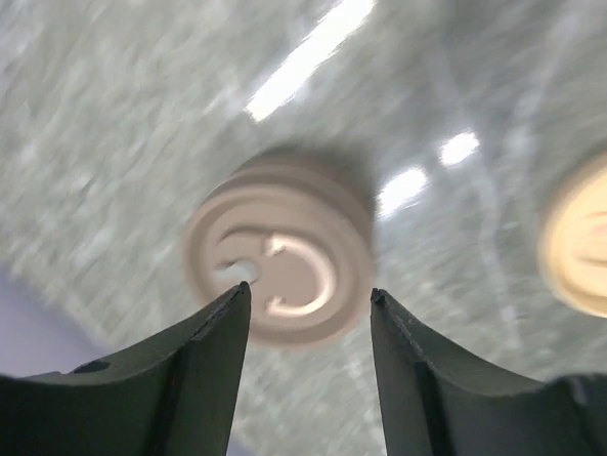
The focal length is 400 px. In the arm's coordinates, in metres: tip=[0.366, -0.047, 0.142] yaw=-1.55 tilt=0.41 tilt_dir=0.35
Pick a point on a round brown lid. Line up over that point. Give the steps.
Round brown lid: pixel (283, 228)
Spot straight below the gripper: (335, 219)
Gap right in the image ≈ -0.028 m
Gap up in the image ≈ -0.007 m
Image right, in the arm's axes = (cos(yaw), sin(yaw)) = (cos(-1.55), sin(-1.55)) = (0.021, -1.000)
Image up, in the arm's axes = (-sin(yaw), cos(yaw)) = (1.000, 0.021)
Move = gap right × image right + gap up × image up = -0.028 × (0.021, -1.000) + (-0.007) × (1.000, 0.021) = (-0.008, 0.028) m
Goal = tip + move = (0.366, -0.047) + (-0.008, 0.028) = (0.358, -0.019) m
Distance to move = √((-0.008)² + 0.028²) = 0.029 m
Already lined up (within 0.02 m)? 0.029 ≥ 0.02, so no
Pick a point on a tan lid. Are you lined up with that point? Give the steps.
Tan lid: pixel (599, 233)
Spot straight below the gripper: (335, 219)
Gap right in the image ≈ 0.161 m
Gap up in the image ≈ -0.021 m
Image right, in the arm's axes = (cos(yaw), sin(yaw)) = (cos(-1.55), sin(-1.55)) = (0.021, -1.000)
Image up, in the arm's axes = (-sin(yaw), cos(yaw)) = (1.000, 0.021)
Move = gap right × image right + gap up × image up = 0.161 × (0.021, -1.000) + (-0.021) × (1.000, 0.021) = (-0.018, -0.161) m
Goal = tip + move = (0.366, -0.047) + (-0.018, -0.161) = (0.348, -0.208) m
Distance to move = √((-0.018)² + (-0.161)²) = 0.162 m
Lined up (within 0.02 m)? 0.162 ≥ 0.02, so no
